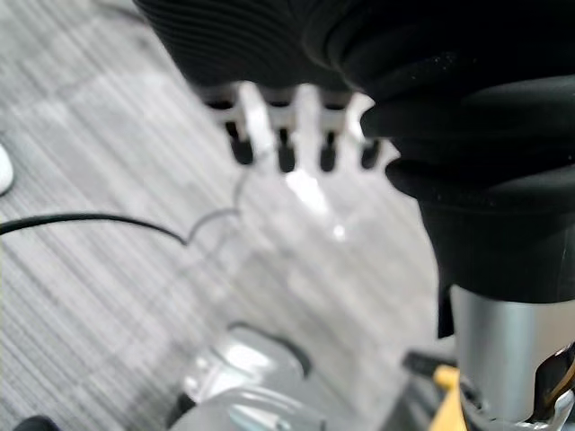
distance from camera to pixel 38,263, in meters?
0.455 meters

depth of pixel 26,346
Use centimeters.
42.6 centimeters

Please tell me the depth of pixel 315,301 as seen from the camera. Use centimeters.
60.5 centimeters

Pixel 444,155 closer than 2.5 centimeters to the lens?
no

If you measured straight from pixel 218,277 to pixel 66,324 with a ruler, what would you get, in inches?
10.0 inches

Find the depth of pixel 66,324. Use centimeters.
45.1 centimeters

